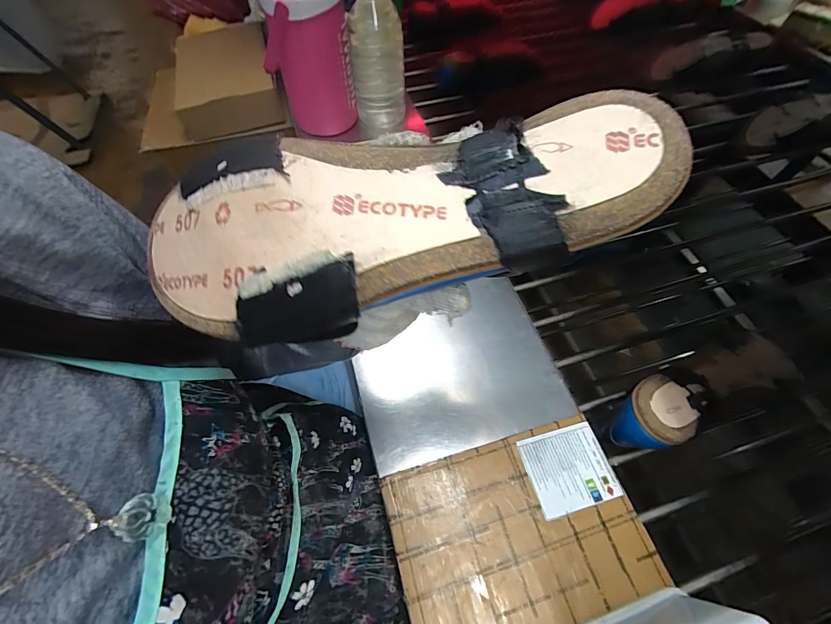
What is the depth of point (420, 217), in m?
0.138
